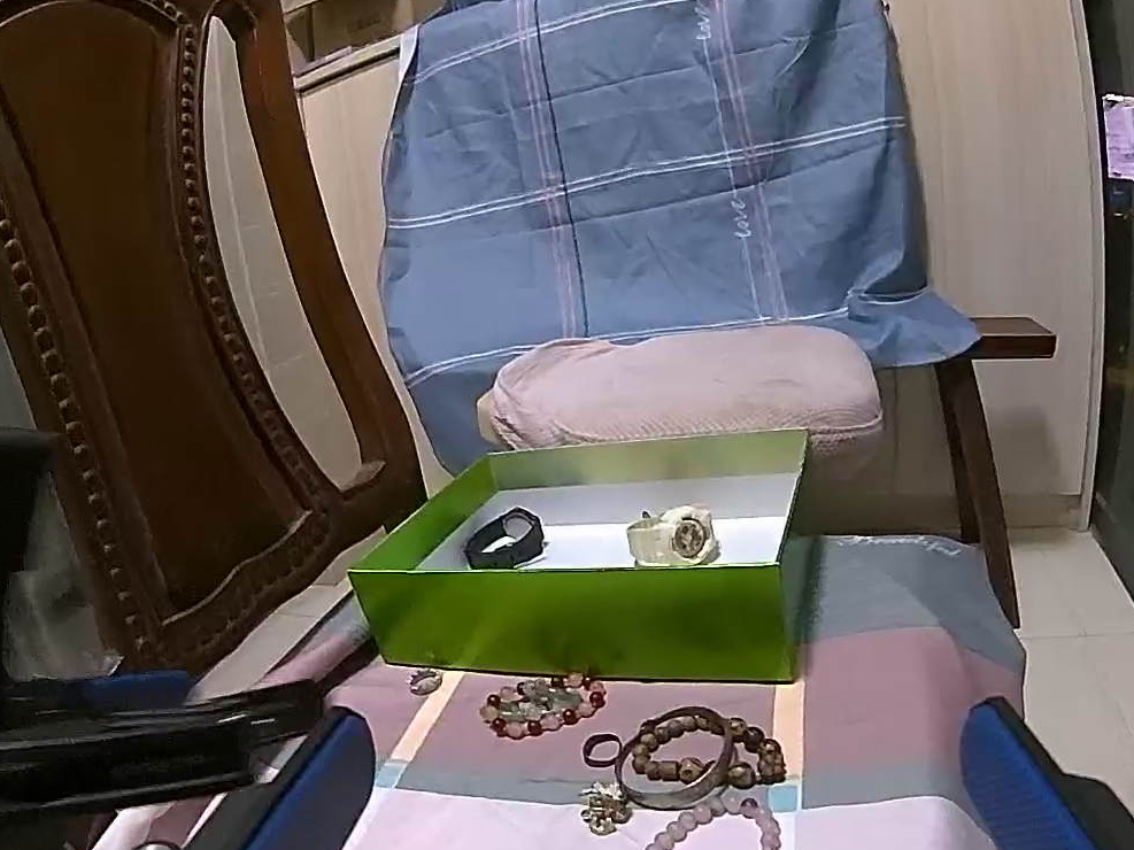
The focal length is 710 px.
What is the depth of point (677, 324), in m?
1.148
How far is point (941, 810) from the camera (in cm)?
26.8
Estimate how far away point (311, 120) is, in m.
1.232
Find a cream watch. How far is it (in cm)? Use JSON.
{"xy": [679, 536], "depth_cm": 49.1}
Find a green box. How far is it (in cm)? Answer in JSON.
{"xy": [589, 610], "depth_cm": 38.0}
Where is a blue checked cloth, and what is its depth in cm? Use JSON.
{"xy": [666, 143], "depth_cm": 109.2}
